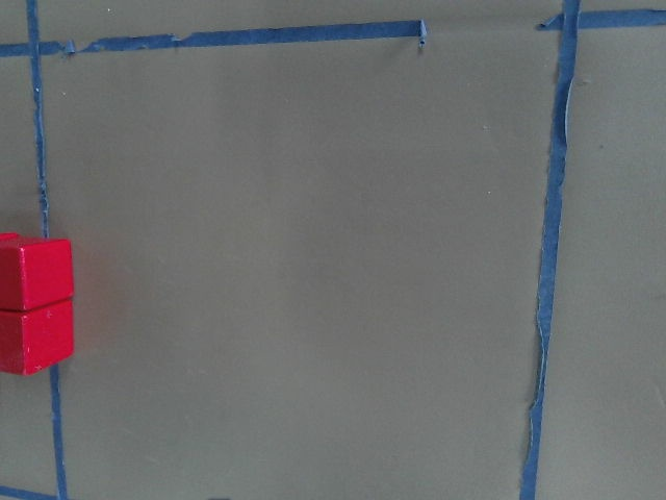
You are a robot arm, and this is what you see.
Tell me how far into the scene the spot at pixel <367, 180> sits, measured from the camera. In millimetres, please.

I'd estimate 340mm.

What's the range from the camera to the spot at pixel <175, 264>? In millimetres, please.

About 383mm.

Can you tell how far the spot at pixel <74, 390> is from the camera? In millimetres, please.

Around 422mm.

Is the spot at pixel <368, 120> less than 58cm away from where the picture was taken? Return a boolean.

True

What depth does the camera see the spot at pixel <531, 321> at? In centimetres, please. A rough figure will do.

That's 33cm.

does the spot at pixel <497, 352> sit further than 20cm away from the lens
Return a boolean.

True

